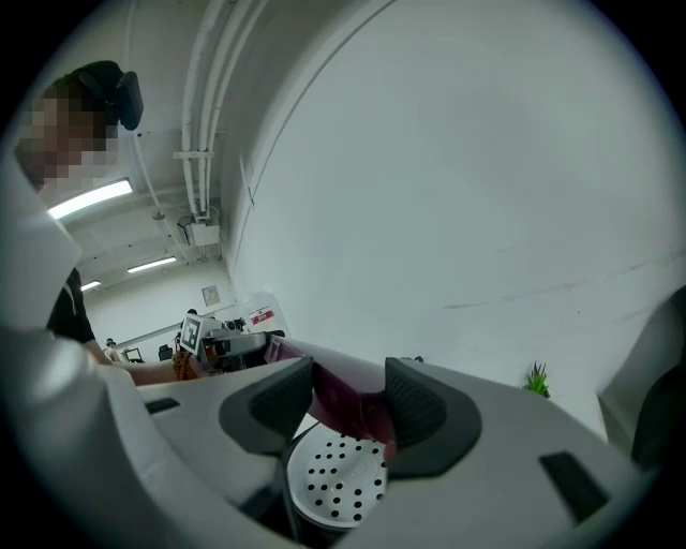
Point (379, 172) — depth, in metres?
Close to 0.433 m.
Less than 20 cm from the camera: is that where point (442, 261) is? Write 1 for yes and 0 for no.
0
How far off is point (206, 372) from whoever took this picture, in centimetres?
Roughly 20.7 cm.
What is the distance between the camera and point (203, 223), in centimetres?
I'd say 229.8 cm.
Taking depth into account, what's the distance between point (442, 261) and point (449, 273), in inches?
About 1.5 in apart.
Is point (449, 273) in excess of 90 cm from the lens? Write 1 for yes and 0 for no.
0
